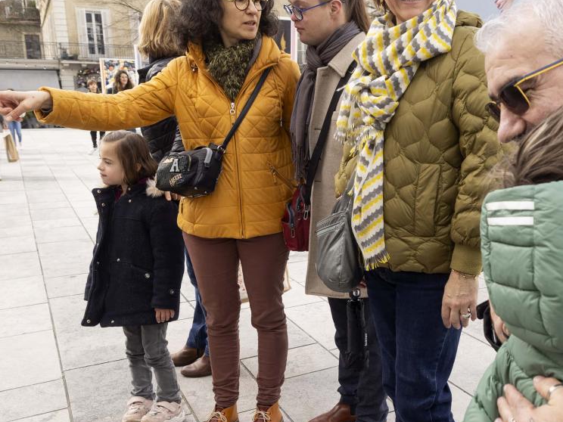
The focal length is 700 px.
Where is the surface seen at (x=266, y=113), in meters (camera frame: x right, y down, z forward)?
(-0.05, -0.39, 2.88)

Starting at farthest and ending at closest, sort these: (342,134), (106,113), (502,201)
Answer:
(106,113) > (342,134) > (502,201)

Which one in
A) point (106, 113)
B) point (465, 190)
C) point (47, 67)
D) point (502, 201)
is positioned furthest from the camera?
point (47, 67)

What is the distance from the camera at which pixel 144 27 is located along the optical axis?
12.9 ft

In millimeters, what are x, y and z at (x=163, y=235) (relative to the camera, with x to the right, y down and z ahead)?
(-494, 108, 3203)

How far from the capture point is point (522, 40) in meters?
1.20

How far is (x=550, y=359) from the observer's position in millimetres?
1057

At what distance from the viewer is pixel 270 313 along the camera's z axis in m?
2.98

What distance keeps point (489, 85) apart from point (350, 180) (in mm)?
1071

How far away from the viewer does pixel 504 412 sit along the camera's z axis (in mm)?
1154

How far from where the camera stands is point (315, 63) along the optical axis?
270 centimetres

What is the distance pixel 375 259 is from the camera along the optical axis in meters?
2.19

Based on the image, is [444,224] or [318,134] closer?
[444,224]

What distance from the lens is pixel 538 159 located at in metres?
0.96

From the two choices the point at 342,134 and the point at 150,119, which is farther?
the point at 150,119

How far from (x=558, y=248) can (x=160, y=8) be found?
3425mm

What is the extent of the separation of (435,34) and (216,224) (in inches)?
48.6

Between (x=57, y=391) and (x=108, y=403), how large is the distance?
0.36m

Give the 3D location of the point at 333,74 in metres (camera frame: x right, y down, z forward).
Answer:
(0.20, -0.51, 2.62)

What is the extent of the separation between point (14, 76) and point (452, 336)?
42952 mm

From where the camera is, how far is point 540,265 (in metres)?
0.91

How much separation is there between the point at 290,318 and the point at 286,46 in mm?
2344

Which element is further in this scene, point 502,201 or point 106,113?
point 106,113
